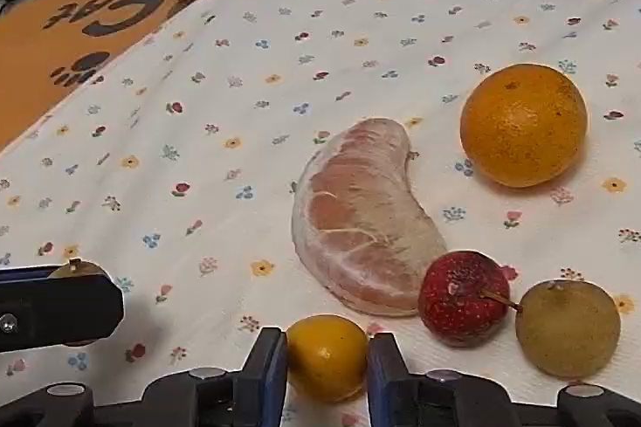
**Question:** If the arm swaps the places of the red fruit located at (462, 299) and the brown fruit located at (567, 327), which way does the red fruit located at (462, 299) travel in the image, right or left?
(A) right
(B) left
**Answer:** A

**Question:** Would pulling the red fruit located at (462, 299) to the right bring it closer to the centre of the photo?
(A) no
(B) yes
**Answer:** A

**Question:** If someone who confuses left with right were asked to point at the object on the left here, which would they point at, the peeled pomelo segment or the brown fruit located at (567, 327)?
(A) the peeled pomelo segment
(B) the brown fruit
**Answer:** B

